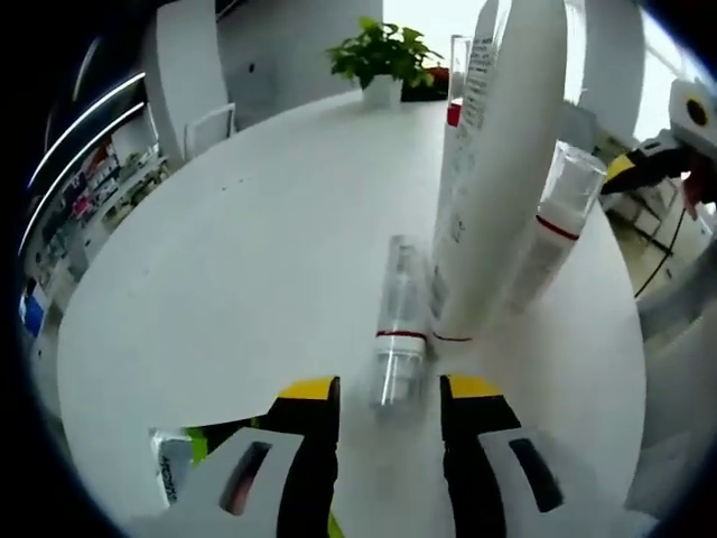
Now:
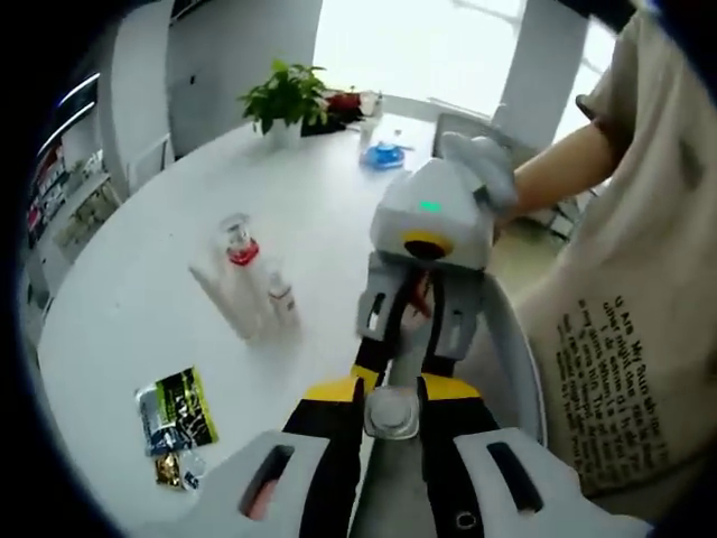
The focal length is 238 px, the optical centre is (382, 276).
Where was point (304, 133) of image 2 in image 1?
[404, 98]
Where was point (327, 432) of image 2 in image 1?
on the gripper
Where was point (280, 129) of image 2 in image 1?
[383, 84]
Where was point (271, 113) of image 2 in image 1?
[368, 70]
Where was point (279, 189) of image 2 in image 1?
[404, 137]
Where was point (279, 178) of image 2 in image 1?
[397, 128]
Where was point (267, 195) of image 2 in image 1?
[389, 141]
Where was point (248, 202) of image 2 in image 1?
[363, 146]
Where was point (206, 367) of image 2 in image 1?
hidden
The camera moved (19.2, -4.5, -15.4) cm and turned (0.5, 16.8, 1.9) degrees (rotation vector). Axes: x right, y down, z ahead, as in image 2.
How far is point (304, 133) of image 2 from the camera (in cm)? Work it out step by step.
Match in image 1: (404, 98)
Lens distortion: too large to triangulate
Estimated depth: about 89.2 cm
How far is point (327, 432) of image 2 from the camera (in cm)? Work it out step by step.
Match in image 1: it moves with the camera, so can't triangulate
Estimated depth: about 6.5 cm
